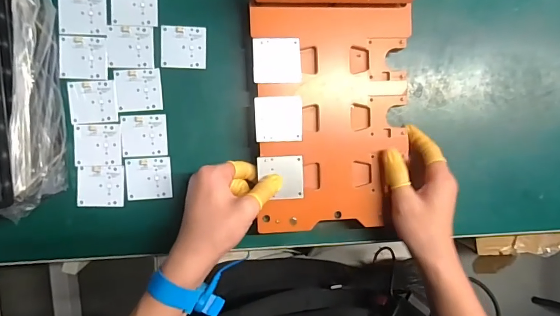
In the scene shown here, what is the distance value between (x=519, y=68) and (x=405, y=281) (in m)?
0.293

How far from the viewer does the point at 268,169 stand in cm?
39.3

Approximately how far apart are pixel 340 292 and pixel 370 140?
189 mm

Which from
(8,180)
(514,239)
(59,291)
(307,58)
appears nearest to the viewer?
(8,180)

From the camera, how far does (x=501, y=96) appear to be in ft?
1.489

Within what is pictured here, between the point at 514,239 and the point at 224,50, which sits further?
the point at 514,239

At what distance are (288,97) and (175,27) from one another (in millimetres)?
143

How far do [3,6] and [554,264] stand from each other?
143.0 cm

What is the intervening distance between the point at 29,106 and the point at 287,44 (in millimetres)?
241

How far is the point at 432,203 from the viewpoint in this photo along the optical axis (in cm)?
37.4

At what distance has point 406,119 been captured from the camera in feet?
1.442

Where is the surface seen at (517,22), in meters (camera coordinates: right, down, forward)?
(0.279, -0.159, 0.448)

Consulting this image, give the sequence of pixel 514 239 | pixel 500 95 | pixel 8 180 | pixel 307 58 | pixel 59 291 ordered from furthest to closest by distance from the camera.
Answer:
pixel 59 291 → pixel 514 239 → pixel 500 95 → pixel 307 58 → pixel 8 180

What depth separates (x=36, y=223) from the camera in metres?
0.403

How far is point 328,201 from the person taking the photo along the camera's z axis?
1.330 feet

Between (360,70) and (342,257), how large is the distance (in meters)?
0.286

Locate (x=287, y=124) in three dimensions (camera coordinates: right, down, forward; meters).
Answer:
(0.008, -0.035, 0.394)

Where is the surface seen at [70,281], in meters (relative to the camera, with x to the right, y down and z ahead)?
(-0.527, 0.311, 0.960)

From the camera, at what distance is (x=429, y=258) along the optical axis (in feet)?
1.229

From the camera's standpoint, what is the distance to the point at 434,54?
44.1cm

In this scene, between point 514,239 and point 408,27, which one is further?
point 514,239

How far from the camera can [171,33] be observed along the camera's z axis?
40.6 centimetres

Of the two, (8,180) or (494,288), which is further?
(494,288)
